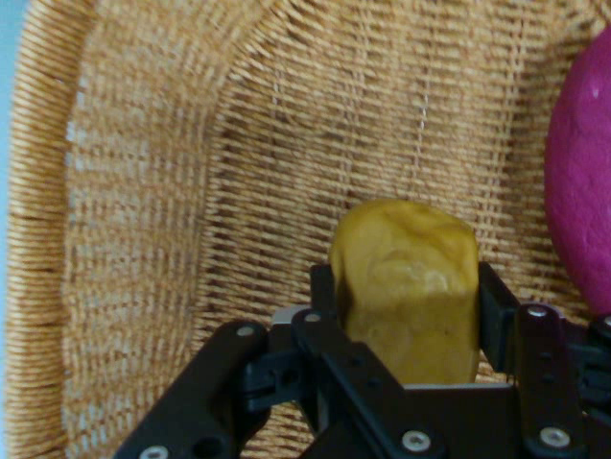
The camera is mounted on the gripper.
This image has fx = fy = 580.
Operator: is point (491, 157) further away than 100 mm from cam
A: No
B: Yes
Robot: B: Yes
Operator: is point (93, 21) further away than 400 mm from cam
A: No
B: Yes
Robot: A: No
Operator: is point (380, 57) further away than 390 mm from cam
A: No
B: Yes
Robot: A: No
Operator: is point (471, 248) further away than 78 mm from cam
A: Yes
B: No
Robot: A: Yes
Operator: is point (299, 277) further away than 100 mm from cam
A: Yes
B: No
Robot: A: Yes
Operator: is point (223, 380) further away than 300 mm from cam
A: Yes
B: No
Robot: B: No
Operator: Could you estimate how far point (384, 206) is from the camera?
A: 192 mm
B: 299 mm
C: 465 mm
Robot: A: 192 mm
